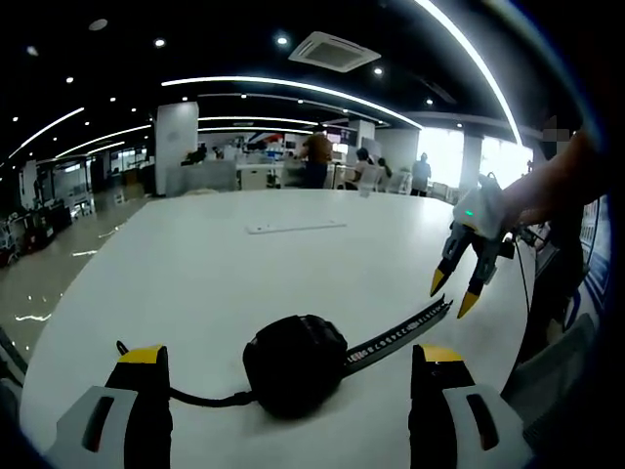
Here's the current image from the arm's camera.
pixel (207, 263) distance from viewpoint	0.37 meters
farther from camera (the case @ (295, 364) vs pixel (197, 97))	Pixel (197, 97)
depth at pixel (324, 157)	3.16 meters
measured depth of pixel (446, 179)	4.25 meters
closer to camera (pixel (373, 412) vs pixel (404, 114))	Pixel (373, 412)
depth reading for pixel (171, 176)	1.04 meters
